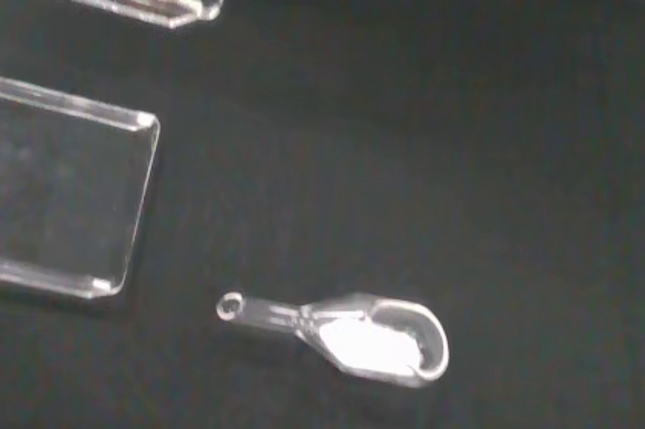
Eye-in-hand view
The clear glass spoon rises 1.9 cm from the table.
